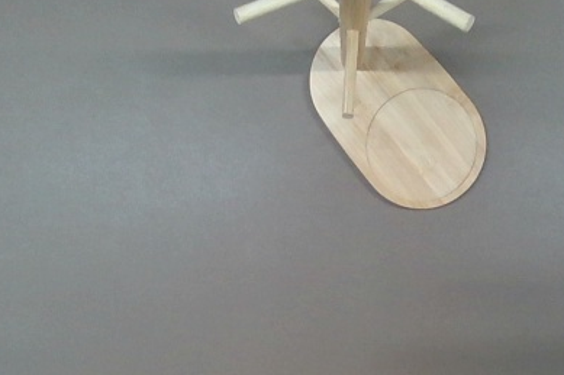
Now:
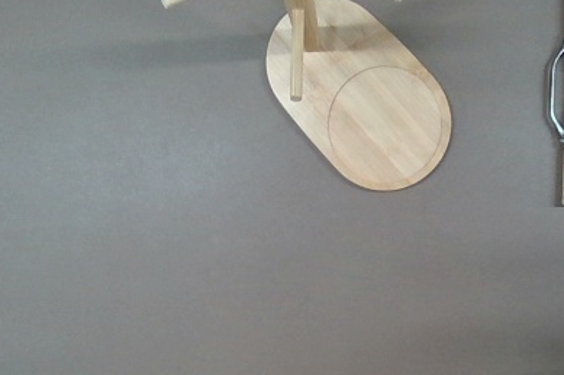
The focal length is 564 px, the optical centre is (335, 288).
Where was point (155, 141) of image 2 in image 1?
[196, 147]
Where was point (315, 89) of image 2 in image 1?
[356, 106]
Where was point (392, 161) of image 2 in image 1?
[426, 180]
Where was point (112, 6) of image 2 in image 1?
[163, 15]
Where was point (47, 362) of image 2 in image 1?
[73, 358]
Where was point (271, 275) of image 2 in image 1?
[301, 285]
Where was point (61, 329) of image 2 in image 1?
[90, 326]
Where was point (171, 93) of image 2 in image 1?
[215, 102]
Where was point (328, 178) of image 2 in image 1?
[362, 194]
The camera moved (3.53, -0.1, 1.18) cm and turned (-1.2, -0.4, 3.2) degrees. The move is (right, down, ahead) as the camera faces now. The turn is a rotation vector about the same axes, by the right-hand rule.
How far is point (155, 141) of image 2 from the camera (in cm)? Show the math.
In image 1: (196, 147)
Lens distortion: small
With the camera's turn undone = (196, 147) rotated by (1.2, 0.4, -3.2) degrees = (191, 143)
Disparity in x = 191 − 155 = 36 px
Pixels from centre = 191 − 335 = -144 px
Depth = (focal length × move right − pixels from centre × move ahead) / disparity = (564 × 3.53 − (-144) × 1.18) / 36 = (1990.92 − (-169.92)) / 36 = 2160.84 / 36 = 60.0 cm
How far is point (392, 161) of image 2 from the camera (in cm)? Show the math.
In image 1: (426, 180)
Lens distortion: small
With the camera's turn undone = (426, 180) rotated by (1.2, 0.4, -3.2) degrees = (424, 163)
Disparity in x = 424 − 392 = 32 px
Pixels from centre = 424 − 335 = 89 px
Depth = (focal length × move right − pixels from centre × move ahead) / disparity = (564 × 3.53 − 89 × 1.18) / 32 = (1990.92 − 105.02) / 32 = 1885.9 / 32 = 58.9 cm
